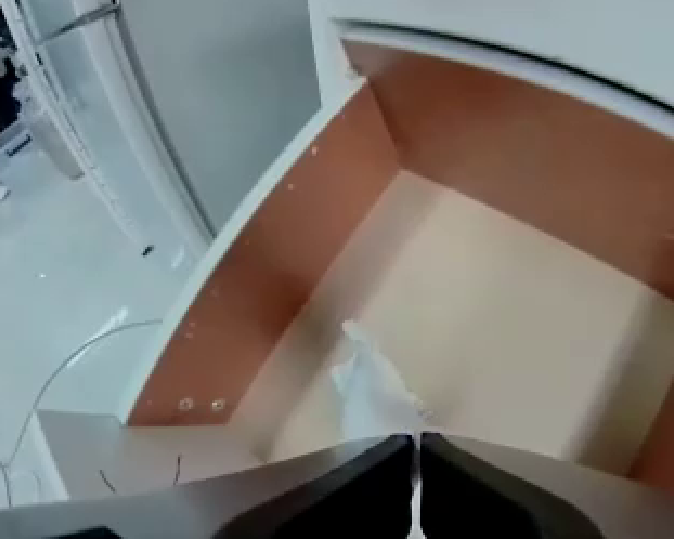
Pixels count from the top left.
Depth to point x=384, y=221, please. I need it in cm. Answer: roughly 26.0 centimetres
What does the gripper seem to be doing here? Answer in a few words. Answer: Handling a white tissue-like item
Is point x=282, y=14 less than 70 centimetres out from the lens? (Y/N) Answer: Y
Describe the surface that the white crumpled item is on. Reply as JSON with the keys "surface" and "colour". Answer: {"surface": "bottom of an open drawer", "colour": "beige"}
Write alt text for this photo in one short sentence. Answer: A black-tipped gripper reaches over an open drawer with a crumpled white item inside.
